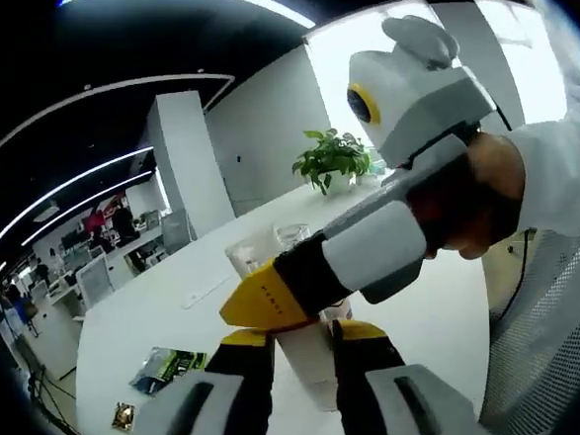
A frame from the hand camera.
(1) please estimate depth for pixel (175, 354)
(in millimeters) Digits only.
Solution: 277
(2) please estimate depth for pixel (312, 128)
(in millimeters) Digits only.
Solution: 2548
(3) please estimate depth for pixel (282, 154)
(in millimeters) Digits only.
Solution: 2974
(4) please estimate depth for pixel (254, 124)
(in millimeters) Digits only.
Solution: 3069
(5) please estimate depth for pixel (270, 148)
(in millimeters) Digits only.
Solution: 3061
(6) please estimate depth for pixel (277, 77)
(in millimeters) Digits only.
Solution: 2535
